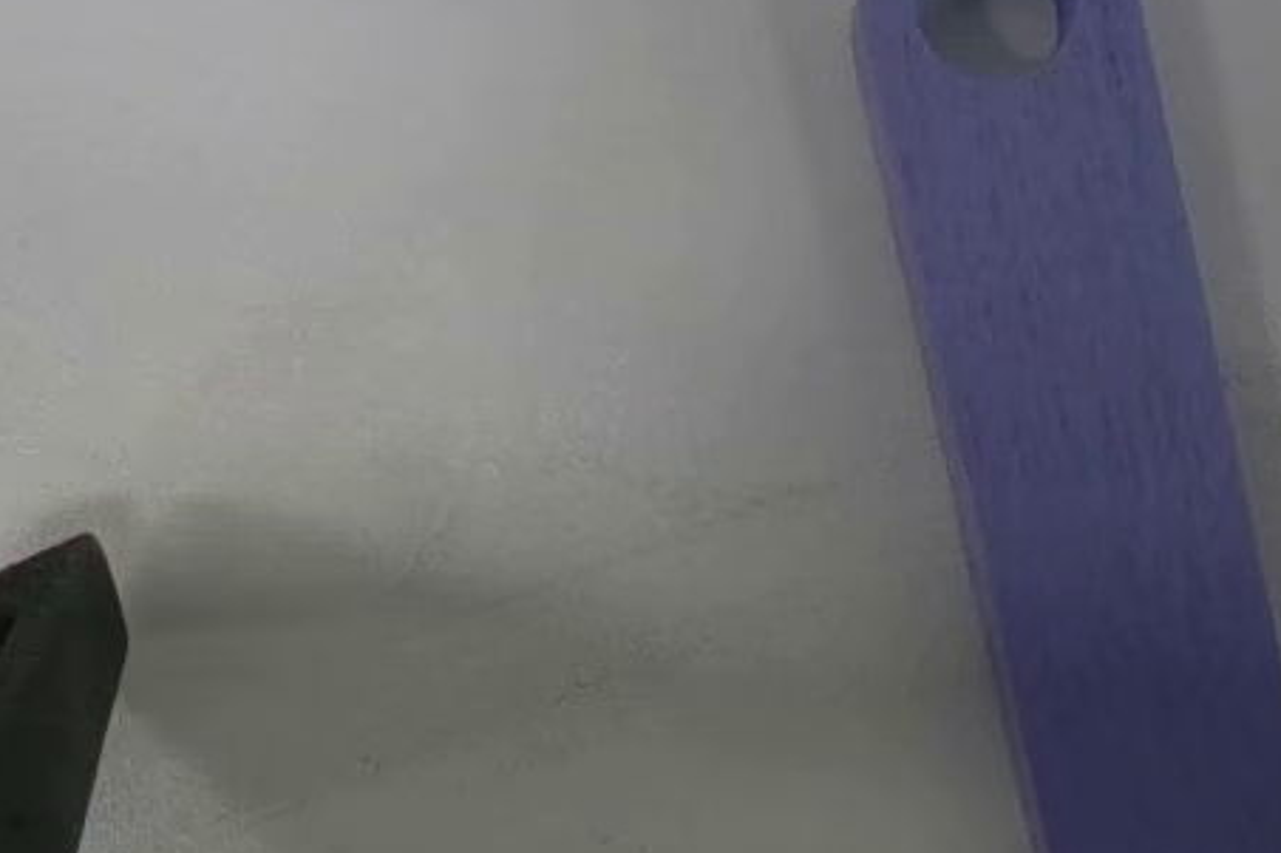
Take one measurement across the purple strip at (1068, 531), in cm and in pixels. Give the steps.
Physical span ≈ 1.8 cm
Opposite edges: (967, 555), (1243, 492)
Apparent span = sqrt((1243 - 967)^2 + (555 - 492)^2) = 283 px
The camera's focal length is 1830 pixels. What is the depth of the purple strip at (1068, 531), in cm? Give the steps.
Depth = focal length * physical span / apparent span = 1830 * 1.8 / 283 = 11.6 cm
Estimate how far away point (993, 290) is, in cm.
11.9
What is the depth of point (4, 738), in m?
0.099
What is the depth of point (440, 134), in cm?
12.6
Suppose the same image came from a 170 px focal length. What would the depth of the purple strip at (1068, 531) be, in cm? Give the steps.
Depth = focal length * physical span / apparent span = 170 * 1.8 / 283 = 1.1 cm
